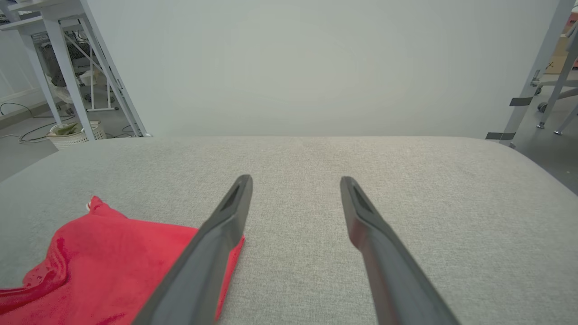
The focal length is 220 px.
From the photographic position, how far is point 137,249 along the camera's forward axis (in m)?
0.220

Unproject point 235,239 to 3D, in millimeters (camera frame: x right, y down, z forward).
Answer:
(-20, 30, 85)

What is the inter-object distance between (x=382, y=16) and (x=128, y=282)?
24.96 inches

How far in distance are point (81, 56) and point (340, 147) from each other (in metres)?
2.896

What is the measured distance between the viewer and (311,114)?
663 millimetres

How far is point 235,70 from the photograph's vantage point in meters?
0.646

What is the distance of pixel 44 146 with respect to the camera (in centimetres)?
162.7

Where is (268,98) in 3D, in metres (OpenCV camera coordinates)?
(-0.058, -0.188, 0.670)

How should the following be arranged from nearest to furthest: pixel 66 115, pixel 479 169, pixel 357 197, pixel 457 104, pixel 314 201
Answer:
pixel 357 197 → pixel 314 201 → pixel 479 169 → pixel 457 104 → pixel 66 115

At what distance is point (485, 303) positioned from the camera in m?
0.182

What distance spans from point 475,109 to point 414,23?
267mm

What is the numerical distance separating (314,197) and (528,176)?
0.335m

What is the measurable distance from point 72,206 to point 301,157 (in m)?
0.377

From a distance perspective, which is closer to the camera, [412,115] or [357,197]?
[357,197]

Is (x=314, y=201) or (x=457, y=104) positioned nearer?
(x=314, y=201)

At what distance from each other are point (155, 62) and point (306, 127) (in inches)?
20.81

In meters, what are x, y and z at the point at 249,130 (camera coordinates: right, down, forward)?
(-0.131, -0.103, 0.751)

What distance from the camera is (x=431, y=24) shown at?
1.550ft

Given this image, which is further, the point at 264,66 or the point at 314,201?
the point at 264,66

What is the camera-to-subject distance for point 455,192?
11.60 inches

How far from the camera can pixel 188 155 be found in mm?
434

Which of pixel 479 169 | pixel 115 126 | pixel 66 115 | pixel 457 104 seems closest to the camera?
pixel 479 169

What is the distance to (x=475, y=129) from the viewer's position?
0.572 metres
